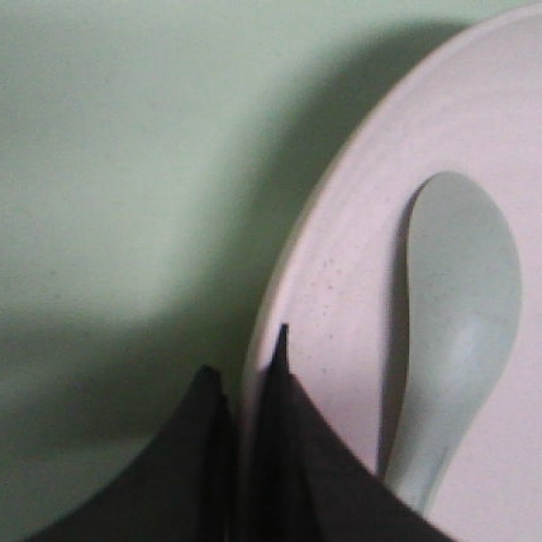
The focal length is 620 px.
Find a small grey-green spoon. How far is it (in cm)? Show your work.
Position in the image: (464, 277)
Opposite edges: (446, 466), (472, 182)
Apparent size = √((472 - 446)² + (466 - 182)²) = 285 px
True size ≈ 7.7 cm
Distance = focal length · true size / apparent size = 620 · 7.7 / 285 = 16.8 cm
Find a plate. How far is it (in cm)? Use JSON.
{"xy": [535, 104], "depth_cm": 18.5}
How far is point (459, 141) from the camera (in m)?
0.174
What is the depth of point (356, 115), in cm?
16.7
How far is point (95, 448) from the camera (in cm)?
12.4
